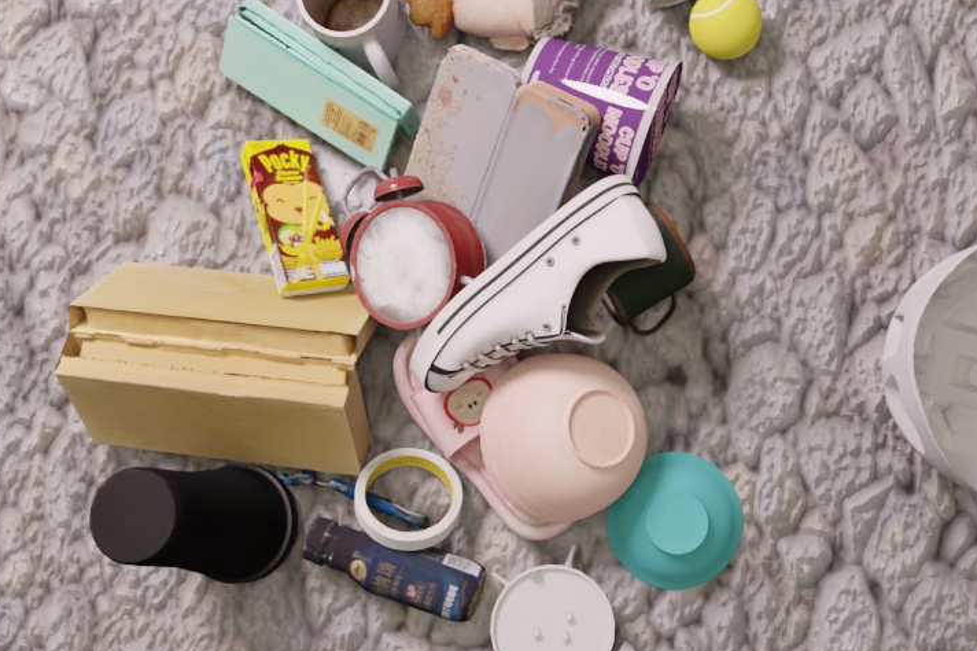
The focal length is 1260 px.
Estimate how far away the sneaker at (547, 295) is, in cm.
103.8
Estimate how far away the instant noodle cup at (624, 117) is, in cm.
111.2
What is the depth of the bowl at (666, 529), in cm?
110.2
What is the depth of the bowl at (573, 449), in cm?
106.9
